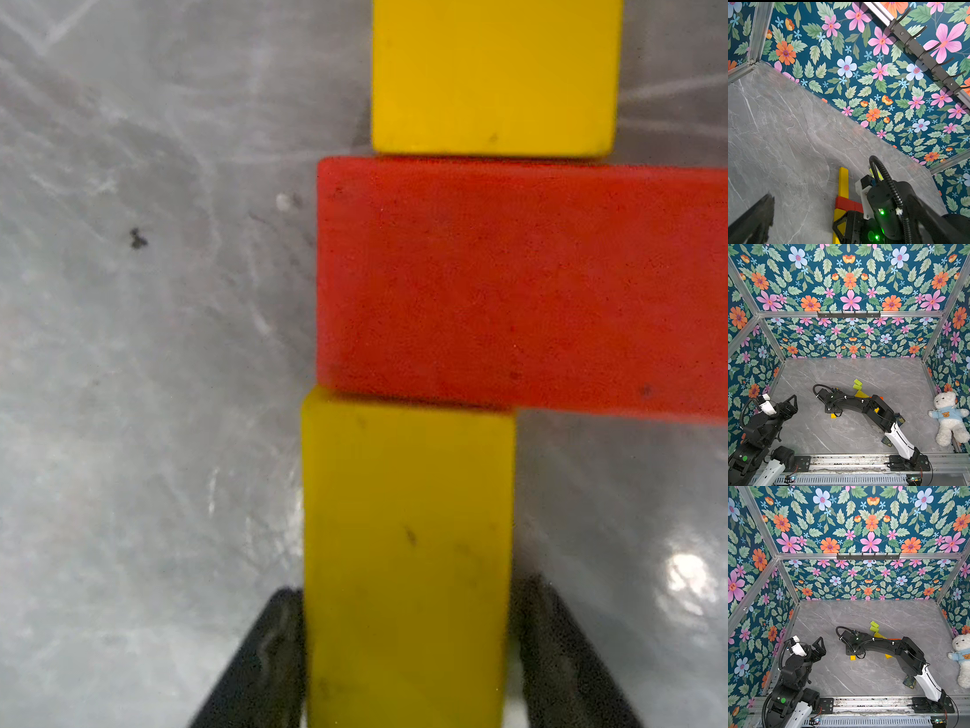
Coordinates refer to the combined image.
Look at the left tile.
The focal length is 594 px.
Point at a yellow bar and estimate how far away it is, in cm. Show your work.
Location: (407, 493)
Edges: (304, 606), (508, 606)
Apparent span = 508 - 304 = 204 px
True span ≈ 2.9 cm
Distance from the camera = focal length · true span / apparent span = 594 · 2.9 / 204 = 8.4 cm
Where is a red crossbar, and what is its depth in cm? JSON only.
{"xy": [557, 284], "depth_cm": 7.3}
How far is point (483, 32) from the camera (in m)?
0.069
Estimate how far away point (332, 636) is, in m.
0.086
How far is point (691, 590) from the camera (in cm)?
9.1
